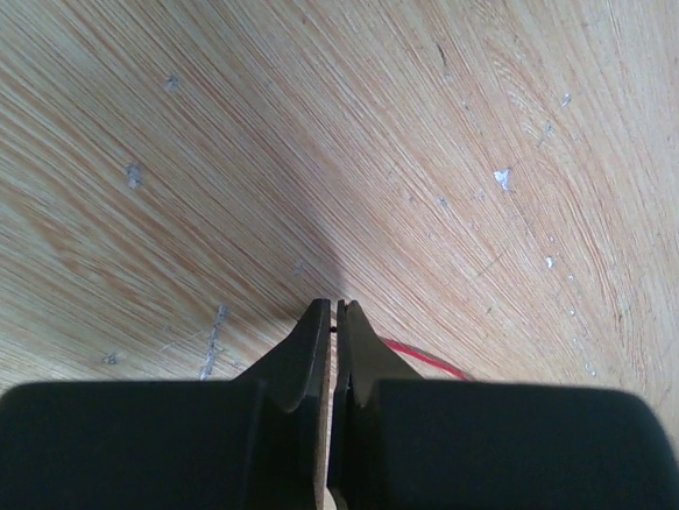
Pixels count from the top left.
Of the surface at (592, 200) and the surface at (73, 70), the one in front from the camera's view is the surface at (73, 70).
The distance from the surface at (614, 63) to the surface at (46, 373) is 0.238m.
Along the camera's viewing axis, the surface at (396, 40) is 0.134m out.
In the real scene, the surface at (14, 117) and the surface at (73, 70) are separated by 0.015m, point to point.
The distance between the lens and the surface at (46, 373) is 0.113m.
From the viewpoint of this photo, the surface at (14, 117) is 0.092m away.
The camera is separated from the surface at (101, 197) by 0.106m.
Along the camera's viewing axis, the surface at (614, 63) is 0.196m out.
